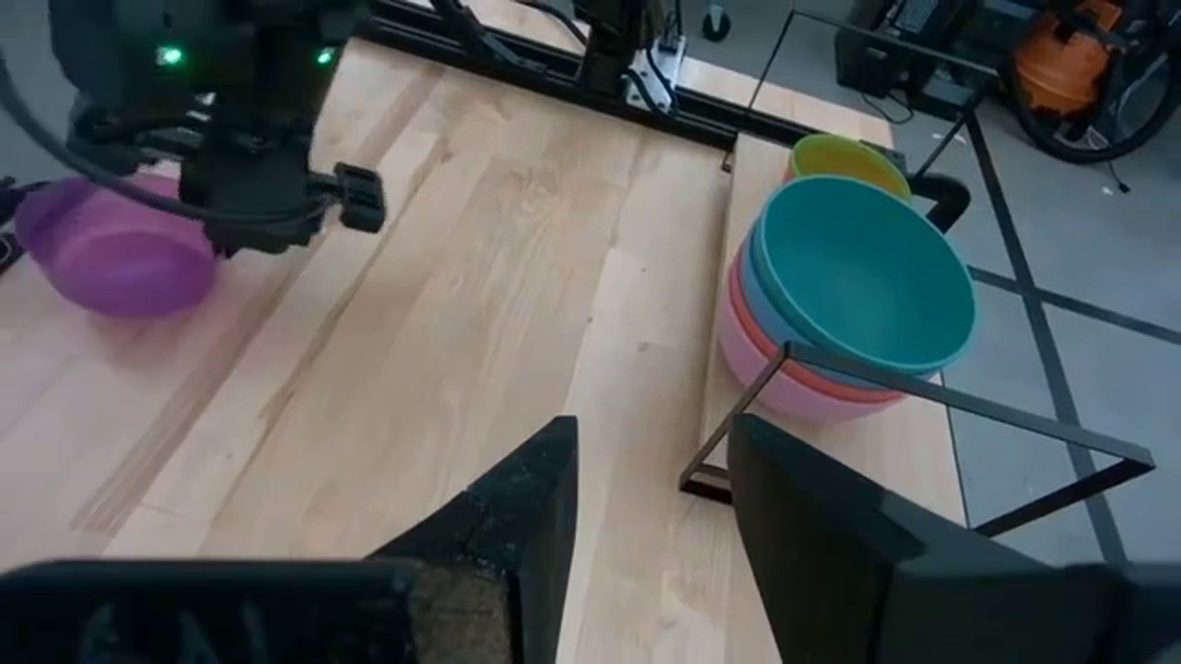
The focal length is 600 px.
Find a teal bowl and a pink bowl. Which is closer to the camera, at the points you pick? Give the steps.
Teal bowl: at (858, 268), depth ≈ 43.4 cm
Pink bowl: at (794, 399), depth ≈ 38.6 cm
Depths: 38.6 < 43.4
Answer: pink bowl
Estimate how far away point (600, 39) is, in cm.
64.6
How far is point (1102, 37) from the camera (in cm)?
243.4
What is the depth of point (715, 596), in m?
0.399
